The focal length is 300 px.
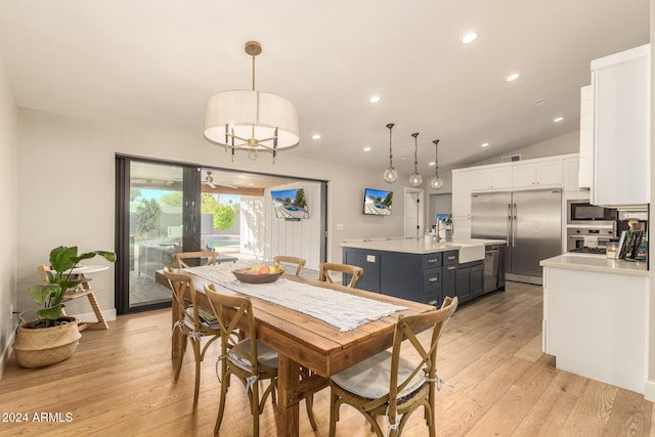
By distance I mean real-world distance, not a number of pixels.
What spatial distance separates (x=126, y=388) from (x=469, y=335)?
10.0 feet

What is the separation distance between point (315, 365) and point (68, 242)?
341 centimetres

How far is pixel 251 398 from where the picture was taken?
1.52 metres

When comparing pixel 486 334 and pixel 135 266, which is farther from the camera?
pixel 135 266

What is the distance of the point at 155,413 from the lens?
71.4 inches

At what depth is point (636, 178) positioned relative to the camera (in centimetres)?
213

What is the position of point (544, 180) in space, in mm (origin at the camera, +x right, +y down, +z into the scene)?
(3830, -667, 5246)

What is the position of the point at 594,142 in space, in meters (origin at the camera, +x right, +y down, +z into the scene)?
(2.05, -0.58, 2.29)

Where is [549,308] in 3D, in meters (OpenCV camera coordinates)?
(1.85, 0.75, 2.49)

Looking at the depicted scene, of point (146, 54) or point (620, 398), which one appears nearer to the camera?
point (620, 398)

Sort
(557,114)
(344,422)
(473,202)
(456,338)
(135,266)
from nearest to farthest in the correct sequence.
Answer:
(344,422) → (456,338) → (135,266) → (557,114) → (473,202)

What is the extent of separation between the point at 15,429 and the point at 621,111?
14.5 ft

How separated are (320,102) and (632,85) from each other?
2.70 metres

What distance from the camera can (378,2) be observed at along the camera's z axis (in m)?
2.13

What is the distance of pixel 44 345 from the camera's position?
2.34 meters

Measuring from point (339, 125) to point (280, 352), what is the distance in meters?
3.51

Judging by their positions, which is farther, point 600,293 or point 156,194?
point 156,194

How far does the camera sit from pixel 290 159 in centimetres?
512

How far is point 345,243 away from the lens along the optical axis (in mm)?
4363

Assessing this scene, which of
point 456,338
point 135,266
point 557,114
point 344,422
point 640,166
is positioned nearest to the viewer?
point 344,422

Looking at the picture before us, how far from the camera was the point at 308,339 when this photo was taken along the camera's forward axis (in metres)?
1.19

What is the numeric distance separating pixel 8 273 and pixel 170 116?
2075 millimetres

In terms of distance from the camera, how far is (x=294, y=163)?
5.17 meters
